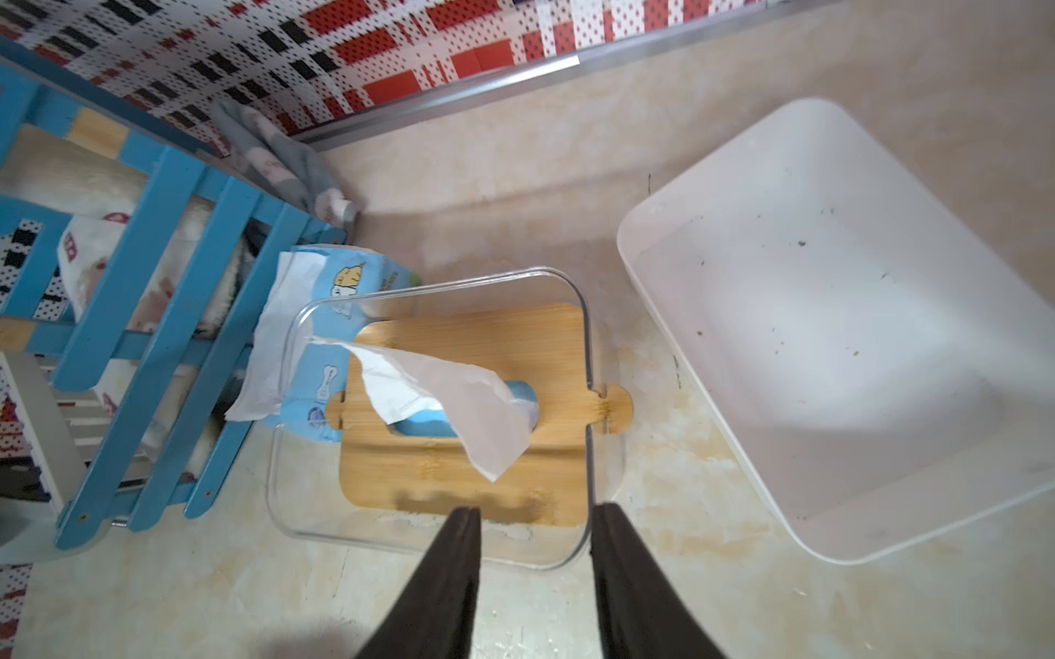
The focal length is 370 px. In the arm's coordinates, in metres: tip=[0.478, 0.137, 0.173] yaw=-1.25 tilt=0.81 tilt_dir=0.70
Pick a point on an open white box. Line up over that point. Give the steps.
Open white box: pixel (827, 342)
Spot straight below the gripper: (621, 476)
Error right in the image ≈ 0.121 m
Error up in the image ≈ 0.073 m
Image right, in the arm's axes = (cos(yaw), sin(yaw)) = (cos(-1.25), sin(-1.25)) = (0.315, -0.949)
Image up, in the arm's axes = (-sin(yaw), cos(yaw)) = (0.949, 0.315)
Move = error right · image right + error up · image up = 0.121 · (0.315, -0.949) + 0.073 · (0.949, 0.315) = (0.107, -0.092) m
New position = tip + move = (0.478, 0.137) + (0.107, -0.092) = (0.585, 0.045) m
Distance to move = √(0.107² + (-0.092)²) = 0.141 m
Lined up before moving (within 0.02 m)? 0.141 ≥ 0.02, so no
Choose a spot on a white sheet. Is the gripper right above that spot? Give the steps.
White sheet: pixel (457, 399)
Spot straight below the gripper: (621, 476)
Error right in the image ≈ -0.052 m
Error up in the image ≈ 0.036 m
Image right, in the arm's axes = (cos(yaw), sin(yaw)) = (cos(-1.25), sin(-1.25)) = (0.315, -0.949)
Image up, in the arm's axes = (-sin(yaw), cos(yaw)) = (0.949, 0.315)
Move = error right · image right + error up · image up = -0.052 · (0.315, -0.949) + 0.036 · (0.949, 0.315) = (0.018, 0.061) m
New position = tip + move = (0.478, 0.137) + (0.018, 0.061) = (0.496, 0.198) m
Distance to move = √(0.018² + 0.061²) = 0.064 m
Lined up (within 0.02 m)? 0.064 ≥ 0.02, so no
